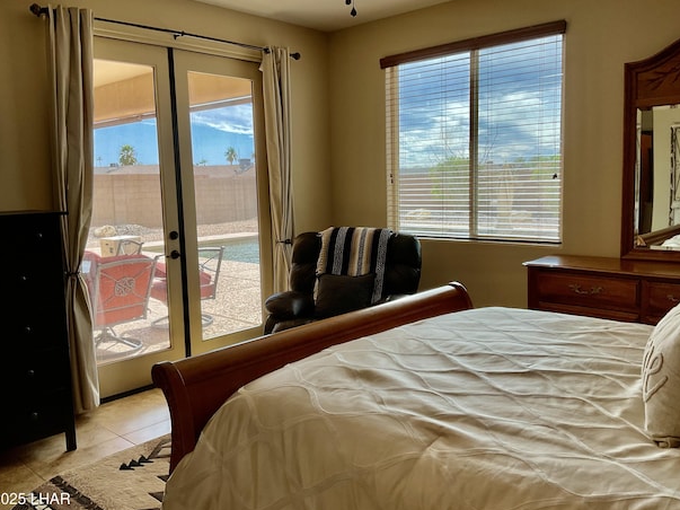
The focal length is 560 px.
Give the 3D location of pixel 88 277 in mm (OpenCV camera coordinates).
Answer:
(-1568, 137, 3492)

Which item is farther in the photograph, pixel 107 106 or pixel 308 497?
pixel 107 106

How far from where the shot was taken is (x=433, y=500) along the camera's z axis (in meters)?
1.10

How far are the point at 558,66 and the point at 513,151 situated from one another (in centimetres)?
60

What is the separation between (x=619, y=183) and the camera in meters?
3.38

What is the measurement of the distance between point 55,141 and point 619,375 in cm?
302

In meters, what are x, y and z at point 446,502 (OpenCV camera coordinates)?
(0.21, 0.48, 1.09)

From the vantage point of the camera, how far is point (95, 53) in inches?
134

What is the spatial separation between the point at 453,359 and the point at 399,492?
642 mm

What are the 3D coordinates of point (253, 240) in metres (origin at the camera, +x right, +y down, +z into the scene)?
(-0.69, -0.11, 4.42)

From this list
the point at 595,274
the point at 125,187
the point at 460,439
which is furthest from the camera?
the point at 125,187

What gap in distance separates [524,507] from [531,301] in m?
2.41

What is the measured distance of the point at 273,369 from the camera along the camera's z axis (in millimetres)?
1822

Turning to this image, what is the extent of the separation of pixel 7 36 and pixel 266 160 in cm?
190

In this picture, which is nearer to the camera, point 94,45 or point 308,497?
point 308,497

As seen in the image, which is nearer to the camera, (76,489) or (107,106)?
(76,489)

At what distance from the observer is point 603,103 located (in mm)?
3387

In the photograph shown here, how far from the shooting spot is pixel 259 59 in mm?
4295

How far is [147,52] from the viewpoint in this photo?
12.0 feet

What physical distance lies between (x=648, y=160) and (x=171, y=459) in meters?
3.00

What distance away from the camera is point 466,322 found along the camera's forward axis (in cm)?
216

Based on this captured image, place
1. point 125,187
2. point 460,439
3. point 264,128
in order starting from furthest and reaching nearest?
point 264,128, point 125,187, point 460,439

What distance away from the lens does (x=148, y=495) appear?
244cm
